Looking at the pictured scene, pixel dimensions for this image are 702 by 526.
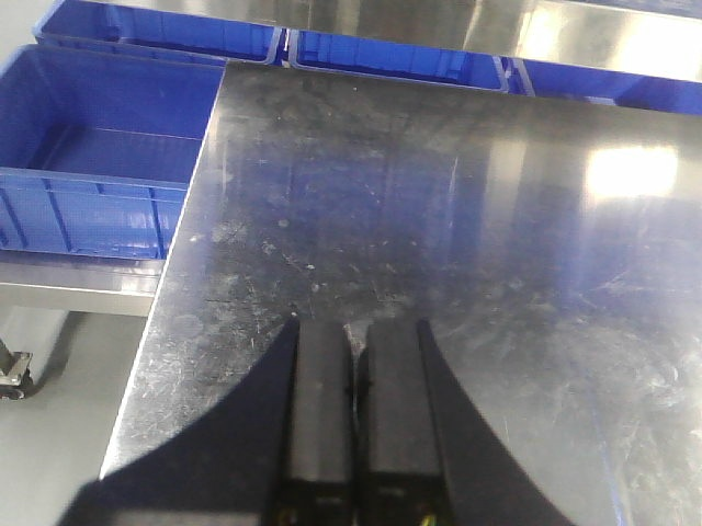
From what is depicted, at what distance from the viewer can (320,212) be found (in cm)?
40.2

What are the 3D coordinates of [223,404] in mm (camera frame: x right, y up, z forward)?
(-18, -26, 85)

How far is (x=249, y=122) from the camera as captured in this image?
0.466 metres

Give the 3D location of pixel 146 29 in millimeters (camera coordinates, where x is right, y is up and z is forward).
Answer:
(-433, 471, 1235)

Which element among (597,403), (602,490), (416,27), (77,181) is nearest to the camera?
(602,490)

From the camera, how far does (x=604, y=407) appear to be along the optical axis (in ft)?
1.050

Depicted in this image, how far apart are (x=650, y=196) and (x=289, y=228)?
0.307 meters

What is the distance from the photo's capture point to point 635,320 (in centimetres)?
36.8

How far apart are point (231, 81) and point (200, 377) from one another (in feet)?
0.985

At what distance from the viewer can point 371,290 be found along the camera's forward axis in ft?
1.172

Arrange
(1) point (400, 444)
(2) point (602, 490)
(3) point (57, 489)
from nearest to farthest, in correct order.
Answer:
(1) point (400, 444)
(2) point (602, 490)
(3) point (57, 489)

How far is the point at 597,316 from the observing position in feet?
1.202

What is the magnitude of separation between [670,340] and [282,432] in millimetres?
361

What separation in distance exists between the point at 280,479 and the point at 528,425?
0.269 m

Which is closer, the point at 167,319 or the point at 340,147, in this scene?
the point at 167,319

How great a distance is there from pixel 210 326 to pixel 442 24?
334mm

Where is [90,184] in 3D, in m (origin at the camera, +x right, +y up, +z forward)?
(-0.333, 0.072, 0.736)

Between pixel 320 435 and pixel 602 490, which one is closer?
pixel 320 435

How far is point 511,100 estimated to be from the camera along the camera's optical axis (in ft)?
1.754

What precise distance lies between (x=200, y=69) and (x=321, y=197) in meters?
0.642

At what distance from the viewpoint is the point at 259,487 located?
0.211 feet

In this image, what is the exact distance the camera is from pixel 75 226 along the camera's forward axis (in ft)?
2.643

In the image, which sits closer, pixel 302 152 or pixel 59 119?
pixel 302 152
